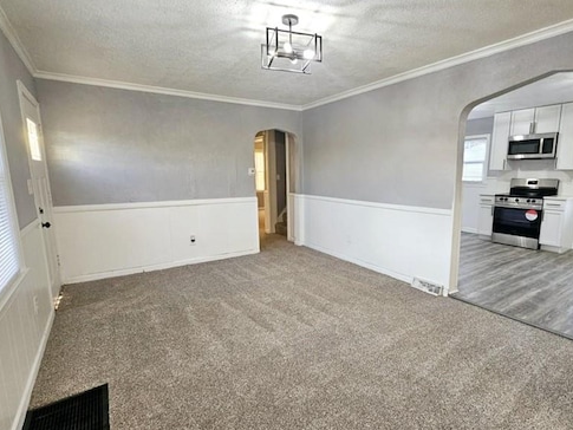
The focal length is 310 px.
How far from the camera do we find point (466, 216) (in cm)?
662

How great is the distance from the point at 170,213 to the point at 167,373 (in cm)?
284

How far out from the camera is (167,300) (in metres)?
3.59

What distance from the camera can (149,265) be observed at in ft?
15.4

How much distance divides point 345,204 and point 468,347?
278 cm

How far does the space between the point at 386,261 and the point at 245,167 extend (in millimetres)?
2684

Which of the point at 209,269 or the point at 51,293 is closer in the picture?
the point at 51,293

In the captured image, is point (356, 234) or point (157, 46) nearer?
point (157, 46)

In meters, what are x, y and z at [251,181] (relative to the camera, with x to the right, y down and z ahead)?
(-0.55, -0.55, 5.27)

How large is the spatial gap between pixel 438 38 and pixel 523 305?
9.08ft

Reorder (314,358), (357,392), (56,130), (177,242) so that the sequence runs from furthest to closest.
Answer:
(177,242) > (56,130) > (314,358) > (357,392)

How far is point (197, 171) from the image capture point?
489 centimetres

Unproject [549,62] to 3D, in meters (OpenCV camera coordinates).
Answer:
(2.17, -1.26, 2.35)

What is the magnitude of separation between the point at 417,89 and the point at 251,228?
128 inches

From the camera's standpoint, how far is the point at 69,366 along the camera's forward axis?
2.48 metres

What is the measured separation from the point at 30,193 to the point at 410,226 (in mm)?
3838

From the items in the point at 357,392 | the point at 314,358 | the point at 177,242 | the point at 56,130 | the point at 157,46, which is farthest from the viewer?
the point at 177,242

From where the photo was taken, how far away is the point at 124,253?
453 cm

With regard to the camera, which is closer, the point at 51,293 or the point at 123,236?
the point at 51,293

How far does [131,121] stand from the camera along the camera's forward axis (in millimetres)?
4425

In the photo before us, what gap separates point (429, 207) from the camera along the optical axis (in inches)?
137

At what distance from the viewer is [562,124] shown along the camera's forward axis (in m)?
4.75

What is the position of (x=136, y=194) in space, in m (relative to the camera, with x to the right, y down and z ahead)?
(-2.01, -0.28, 4.56)
